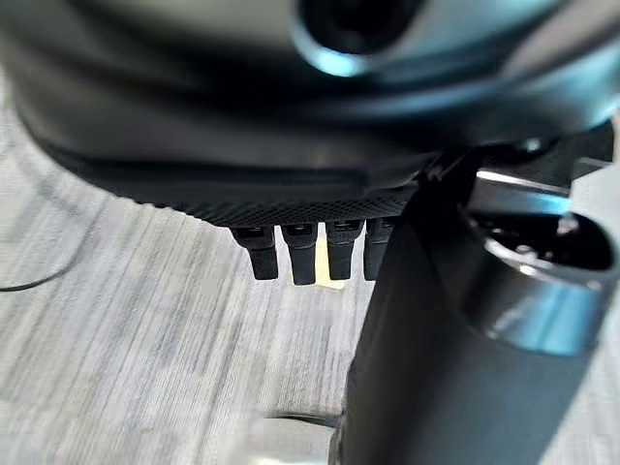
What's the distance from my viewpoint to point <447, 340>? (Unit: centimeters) 6.5 cm
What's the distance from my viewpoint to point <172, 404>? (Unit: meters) 0.571 m
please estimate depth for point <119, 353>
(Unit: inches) 23.4 in
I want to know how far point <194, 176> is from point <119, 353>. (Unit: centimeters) 69.6 cm
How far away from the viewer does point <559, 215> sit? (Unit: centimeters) 6.2 cm
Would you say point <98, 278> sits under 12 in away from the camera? No
